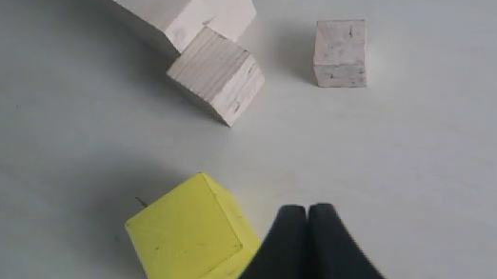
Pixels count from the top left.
- Side of the small pale wooden cube located at (x=339, y=58) with respect to the end effector: left or right?
- right
- How far to the left or right of where the gripper is pointing is the yellow cube located at (x=193, y=239)?
- left 6.8 centimetres
- What's the approach distance from the fingertips to the small pale wooden cube located at (x=339, y=58)?
- about 24.2 centimetres
- How far forward until the jaws are level with the yellow cube located at (x=193, y=239)?
- about 15.0 centimetres
